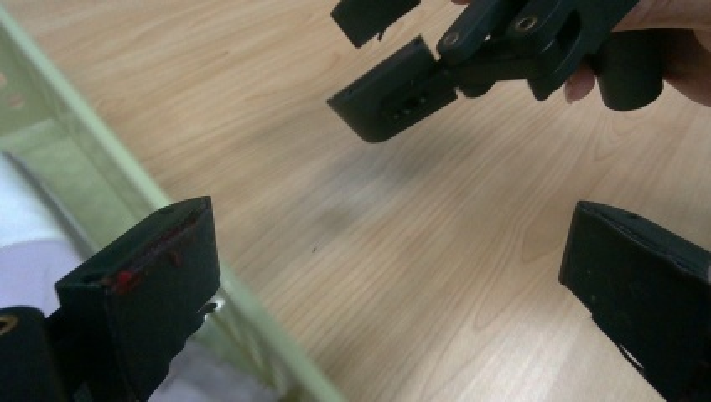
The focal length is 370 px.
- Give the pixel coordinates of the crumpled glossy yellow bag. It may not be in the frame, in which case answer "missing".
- missing
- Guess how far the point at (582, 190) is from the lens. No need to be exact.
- It's 27 cm away.
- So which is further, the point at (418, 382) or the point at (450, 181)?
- I'd go with the point at (450, 181).
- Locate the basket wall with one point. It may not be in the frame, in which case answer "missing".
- (108, 180)
